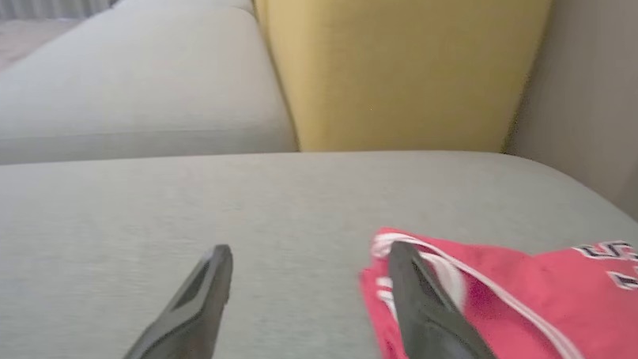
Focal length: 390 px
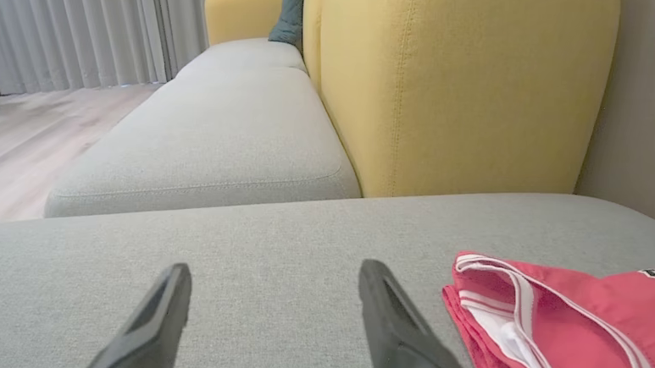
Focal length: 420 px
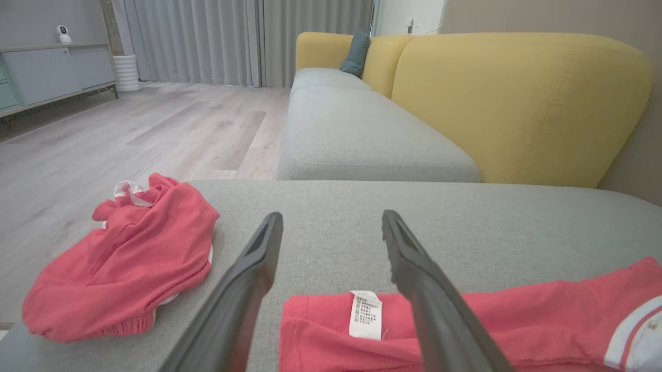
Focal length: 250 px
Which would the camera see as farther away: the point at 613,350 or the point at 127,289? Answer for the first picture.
the point at 127,289

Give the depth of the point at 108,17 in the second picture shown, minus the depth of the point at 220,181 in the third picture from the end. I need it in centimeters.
312.8 cm

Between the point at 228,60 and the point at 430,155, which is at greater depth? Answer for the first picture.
the point at 228,60

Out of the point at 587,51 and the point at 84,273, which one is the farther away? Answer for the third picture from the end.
the point at 587,51

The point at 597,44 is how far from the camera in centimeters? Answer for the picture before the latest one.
60.7 cm

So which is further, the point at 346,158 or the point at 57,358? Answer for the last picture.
the point at 346,158

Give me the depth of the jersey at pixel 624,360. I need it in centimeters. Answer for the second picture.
25.6 cm

